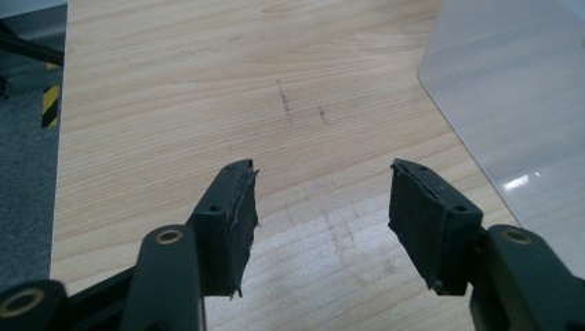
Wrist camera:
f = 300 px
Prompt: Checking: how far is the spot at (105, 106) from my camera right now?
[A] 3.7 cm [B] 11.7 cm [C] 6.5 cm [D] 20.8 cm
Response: D

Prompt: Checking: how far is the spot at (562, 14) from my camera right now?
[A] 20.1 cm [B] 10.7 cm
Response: B

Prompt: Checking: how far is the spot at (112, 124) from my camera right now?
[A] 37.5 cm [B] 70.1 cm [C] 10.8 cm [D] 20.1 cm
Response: D

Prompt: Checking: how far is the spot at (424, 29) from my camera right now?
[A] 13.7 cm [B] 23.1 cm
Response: B

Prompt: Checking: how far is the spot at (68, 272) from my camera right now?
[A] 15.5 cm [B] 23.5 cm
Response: A

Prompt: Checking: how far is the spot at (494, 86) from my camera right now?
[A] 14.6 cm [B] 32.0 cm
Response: A

